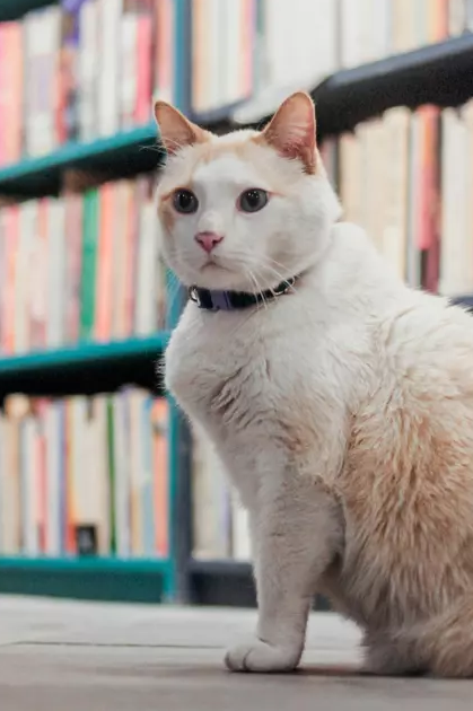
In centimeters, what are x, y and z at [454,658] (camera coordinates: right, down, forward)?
(18, 25, 84)

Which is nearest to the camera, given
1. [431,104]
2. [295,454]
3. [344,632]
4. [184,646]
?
[295,454]

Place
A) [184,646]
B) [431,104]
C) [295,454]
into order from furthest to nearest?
[431,104]
[184,646]
[295,454]

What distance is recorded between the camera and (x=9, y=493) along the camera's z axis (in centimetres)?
199

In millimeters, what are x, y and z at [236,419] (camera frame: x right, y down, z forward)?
(0, 56, 910)

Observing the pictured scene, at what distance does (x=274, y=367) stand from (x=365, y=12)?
2.77 ft

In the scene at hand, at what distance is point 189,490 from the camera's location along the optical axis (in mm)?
1724

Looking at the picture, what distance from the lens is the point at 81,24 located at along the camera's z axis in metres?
1.98

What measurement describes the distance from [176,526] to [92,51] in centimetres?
91

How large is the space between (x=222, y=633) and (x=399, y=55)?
85cm

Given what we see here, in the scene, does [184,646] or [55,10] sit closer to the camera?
[184,646]

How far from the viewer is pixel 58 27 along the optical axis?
6.63ft

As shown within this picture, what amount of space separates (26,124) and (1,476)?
703mm

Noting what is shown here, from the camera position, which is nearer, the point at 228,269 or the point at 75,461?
the point at 228,269

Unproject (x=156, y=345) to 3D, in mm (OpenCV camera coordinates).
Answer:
(-137, -16, 1757)

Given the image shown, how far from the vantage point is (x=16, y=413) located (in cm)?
203

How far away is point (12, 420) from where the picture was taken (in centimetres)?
202

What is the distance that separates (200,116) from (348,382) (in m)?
0.98

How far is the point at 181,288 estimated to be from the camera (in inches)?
63.5

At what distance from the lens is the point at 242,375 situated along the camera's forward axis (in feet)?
2.98

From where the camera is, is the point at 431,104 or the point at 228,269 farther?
the point at 431,104

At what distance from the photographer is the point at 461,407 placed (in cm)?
86

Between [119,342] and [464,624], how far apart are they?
1.08 meters
